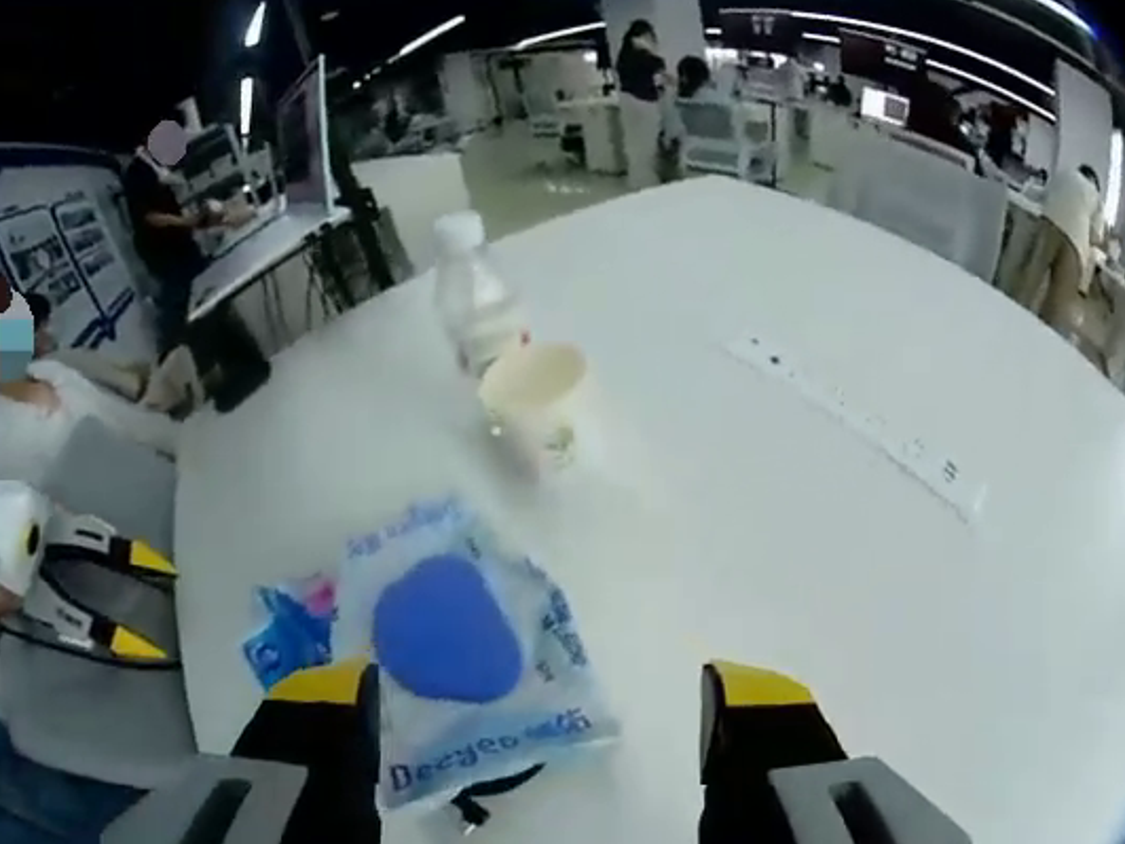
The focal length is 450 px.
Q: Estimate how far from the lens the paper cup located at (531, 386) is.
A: 28.1 centimetres
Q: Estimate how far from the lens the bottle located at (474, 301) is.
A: 27.4 centimetres
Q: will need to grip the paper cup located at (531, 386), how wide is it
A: 5.7 centimetres
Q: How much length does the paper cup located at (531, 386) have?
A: 8.1 centimetres
